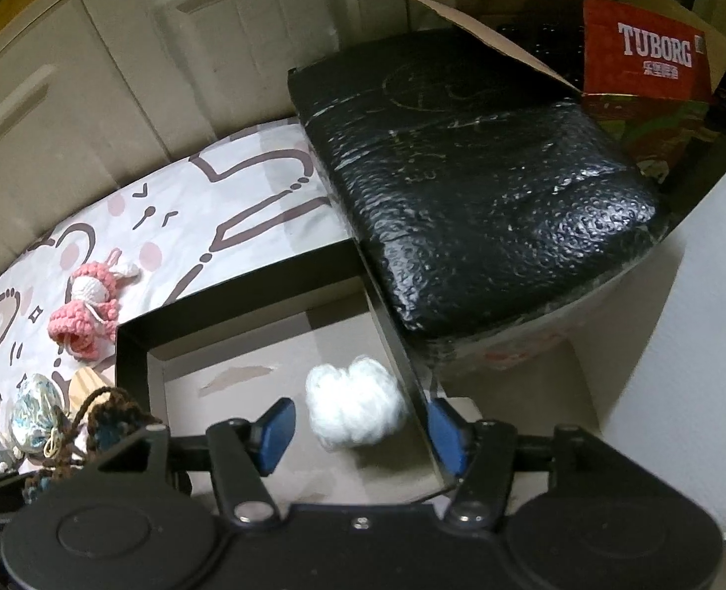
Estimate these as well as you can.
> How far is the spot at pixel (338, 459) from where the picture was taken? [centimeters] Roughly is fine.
Somewhere near 20cm.
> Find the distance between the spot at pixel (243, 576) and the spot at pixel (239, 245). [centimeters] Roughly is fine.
I get 28cm.
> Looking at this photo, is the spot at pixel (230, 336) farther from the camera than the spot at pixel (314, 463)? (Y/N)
Y
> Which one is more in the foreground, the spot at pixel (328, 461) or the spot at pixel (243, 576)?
The spot at pixel (243, 576) is in front.
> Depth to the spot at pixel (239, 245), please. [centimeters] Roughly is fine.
It's roughly 29cm from the lens.
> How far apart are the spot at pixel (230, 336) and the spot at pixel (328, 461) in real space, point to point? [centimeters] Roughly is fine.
Just about 11cm.
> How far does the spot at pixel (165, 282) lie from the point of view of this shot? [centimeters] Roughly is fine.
Its depth is about 29cm.
